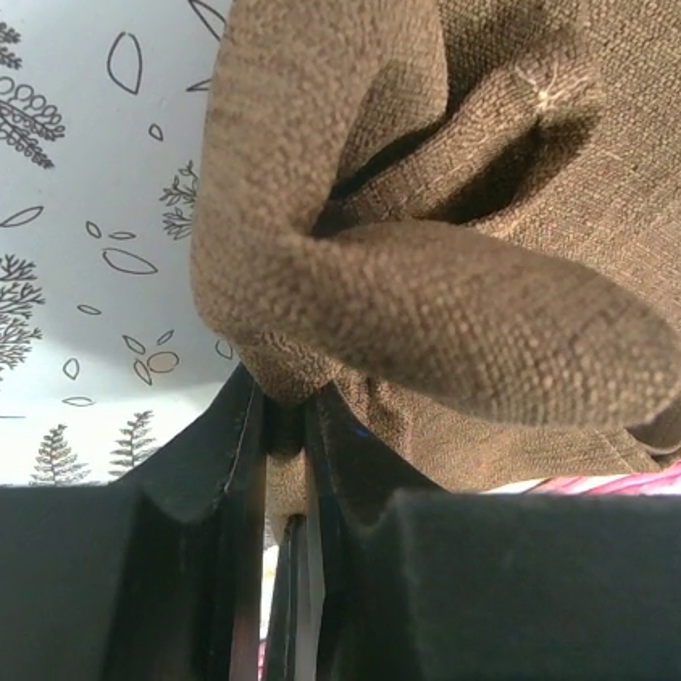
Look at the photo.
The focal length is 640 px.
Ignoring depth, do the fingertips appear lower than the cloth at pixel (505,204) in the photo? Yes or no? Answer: yes
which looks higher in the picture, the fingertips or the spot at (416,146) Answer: the spot at (416,146)
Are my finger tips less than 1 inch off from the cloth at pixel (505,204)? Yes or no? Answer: no
